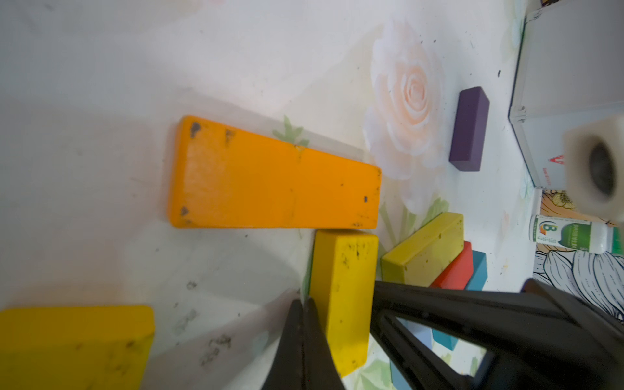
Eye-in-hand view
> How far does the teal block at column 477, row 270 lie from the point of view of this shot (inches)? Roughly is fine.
Roughly 8 in from the viewpoint.
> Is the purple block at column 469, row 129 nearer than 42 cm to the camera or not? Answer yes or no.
Yes
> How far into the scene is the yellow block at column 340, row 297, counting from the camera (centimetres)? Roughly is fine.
That's 9 cm.
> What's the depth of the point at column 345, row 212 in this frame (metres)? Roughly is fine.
It's 0.09 m away.
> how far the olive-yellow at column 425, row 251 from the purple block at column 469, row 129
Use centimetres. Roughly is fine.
That's roughly 11 cm.
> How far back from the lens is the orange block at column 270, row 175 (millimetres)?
70 mm.
